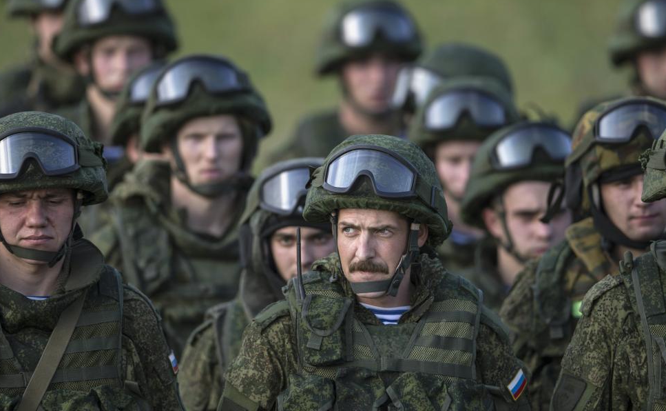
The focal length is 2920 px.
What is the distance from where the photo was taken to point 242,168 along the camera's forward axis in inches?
790

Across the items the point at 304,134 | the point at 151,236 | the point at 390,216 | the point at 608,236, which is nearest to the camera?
the point at 390,216

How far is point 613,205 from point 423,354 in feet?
12.0

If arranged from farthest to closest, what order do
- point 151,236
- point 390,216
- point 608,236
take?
point 151,236 → point 608,236 → point 390,216

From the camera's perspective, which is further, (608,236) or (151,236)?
(151,236)

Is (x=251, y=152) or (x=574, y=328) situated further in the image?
(x=251, y=152)

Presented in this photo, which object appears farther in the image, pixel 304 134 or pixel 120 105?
pixel 304 134

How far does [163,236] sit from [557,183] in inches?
121

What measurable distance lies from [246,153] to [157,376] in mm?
7164

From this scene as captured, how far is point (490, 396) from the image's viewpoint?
1271cm

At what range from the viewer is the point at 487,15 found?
42934mm

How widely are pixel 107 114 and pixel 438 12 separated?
20.0m

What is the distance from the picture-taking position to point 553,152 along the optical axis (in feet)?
62.0

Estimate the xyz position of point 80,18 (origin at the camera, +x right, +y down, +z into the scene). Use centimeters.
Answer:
(-211, -157, 2447)

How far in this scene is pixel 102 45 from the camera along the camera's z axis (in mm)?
24171

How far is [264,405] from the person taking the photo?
495 inches

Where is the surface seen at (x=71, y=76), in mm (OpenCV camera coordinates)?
(-2356, -1166, 26361)

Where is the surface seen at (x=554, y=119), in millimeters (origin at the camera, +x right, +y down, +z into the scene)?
(1618, -628, 21353)

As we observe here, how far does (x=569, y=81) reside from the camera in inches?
1592

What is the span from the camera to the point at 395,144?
13.0 metres

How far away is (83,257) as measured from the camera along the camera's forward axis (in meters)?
13.2

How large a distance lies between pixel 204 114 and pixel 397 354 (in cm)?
707

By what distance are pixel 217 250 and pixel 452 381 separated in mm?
6809
